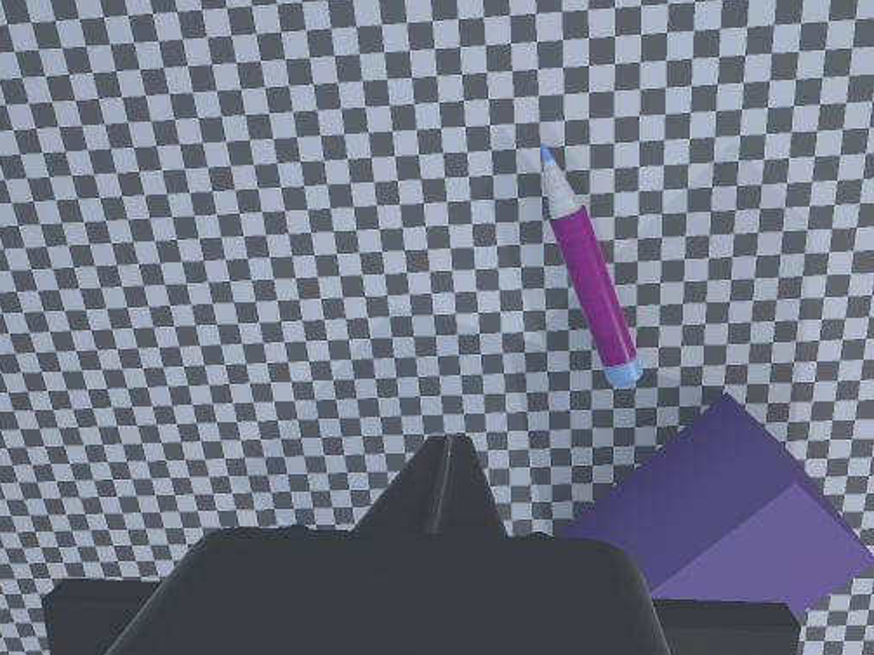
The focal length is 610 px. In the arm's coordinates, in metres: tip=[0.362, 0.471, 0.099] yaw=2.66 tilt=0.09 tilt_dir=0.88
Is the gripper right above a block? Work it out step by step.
Block: pixel (727, 518)
Where the gripper would land: (471, 329)
Offset right in the image ≈ 0.083 m
Offset up in the image ≈ -0.040 m
Image right, in the arm's axes = (cos(yaw), sin(yaw)) = (cos(2.66), sin(2.66)) = (-0.886, 0.463)
Image up, in the arm's axes = (-sin(yaw), cos(yaw)) = (-0.463, -0.886)
Move = offset right × image right + offset up × image up = 0.083 × (-0.886, 0.463) + (-0.040) × (-0.463, -0.886) = (-0.055, 0.074) m
New position = tip + move = (0.362, 0.471) + (-0.055, 0.074) = (0.307, 0.545) m
Distance to move = √((-0.055)² + 0.074²) = 0.092 m
Lined up (within 0.02 m)? 0.092 ≥ 0.02, so no
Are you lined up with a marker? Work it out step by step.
Marker: pixel (589, 277)
Where the gripper would land: (471, 329)
Offset right in the image ≈ 0.041 m
Offset up in the image ≈ 0.026 m
Image right, in the arm's axes = (cos(yaw), sin(yaw)) = (cos(2.66), sin(2.66)) = (-0.886, 0.463)
Image up, in the arm's axes = (-sin(yaw), cos(yaw)) = (-0.463, -0.886)
Move = offset right × image right + offset up × image up = 0.041 × (-0.886, 0.463) + 0.026 × (-0.463, -0.886) = (-0.048, -0.004) m
New position = tip + move = (0.362, 0.471) + (-0.048, -0.004) = (0.314, 0.467) m
Distance to move = √((-0.048)² + (-0.004)²) = 0.048 m
Lined up (within 0.02 m)? 0.048 ≥ 0.02, so no
